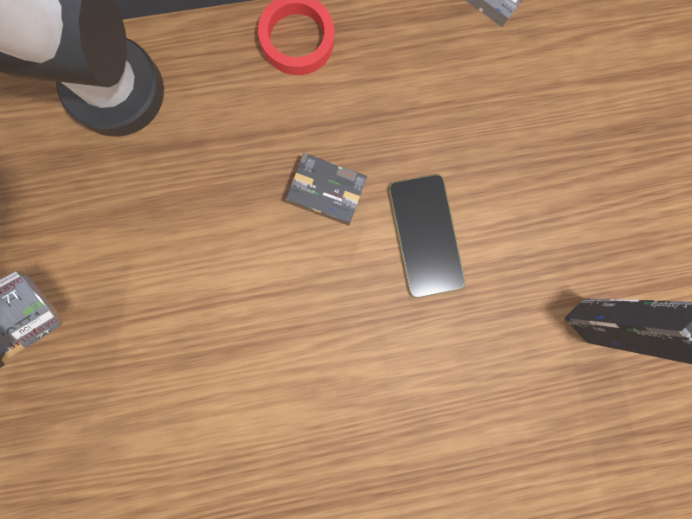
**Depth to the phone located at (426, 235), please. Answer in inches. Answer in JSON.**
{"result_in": 23.5}

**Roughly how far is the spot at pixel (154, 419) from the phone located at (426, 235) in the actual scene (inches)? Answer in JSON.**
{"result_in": 17.0}

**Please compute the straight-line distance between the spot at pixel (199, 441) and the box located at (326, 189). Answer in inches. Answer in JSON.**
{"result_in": 14.5}

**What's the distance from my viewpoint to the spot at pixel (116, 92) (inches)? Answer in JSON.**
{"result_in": 21.4}

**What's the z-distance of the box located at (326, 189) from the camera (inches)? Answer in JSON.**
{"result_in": 22.7}

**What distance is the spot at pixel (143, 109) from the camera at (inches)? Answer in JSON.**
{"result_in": 22.4}

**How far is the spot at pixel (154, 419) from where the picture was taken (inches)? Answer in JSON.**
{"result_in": 22.6}

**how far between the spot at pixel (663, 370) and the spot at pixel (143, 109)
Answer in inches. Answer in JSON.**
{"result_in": 30.6}

